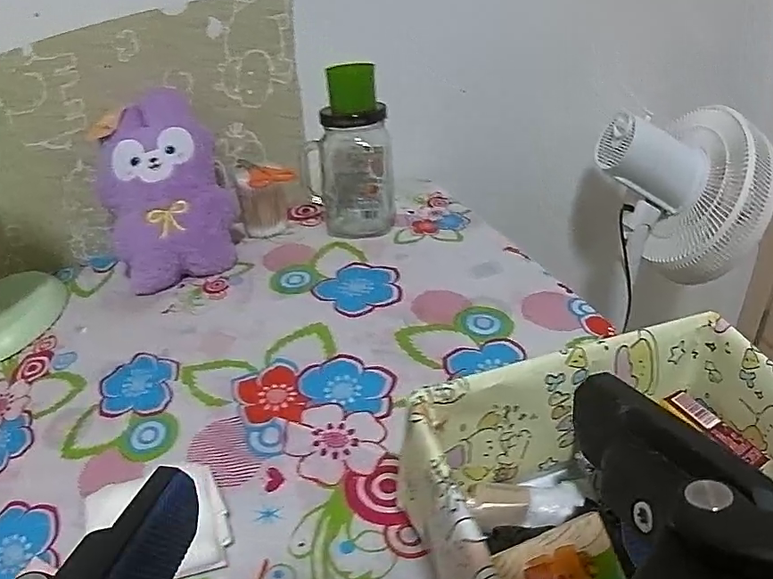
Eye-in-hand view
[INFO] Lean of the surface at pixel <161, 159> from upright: 48°
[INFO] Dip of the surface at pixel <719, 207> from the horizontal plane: 64°
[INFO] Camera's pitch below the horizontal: 32°
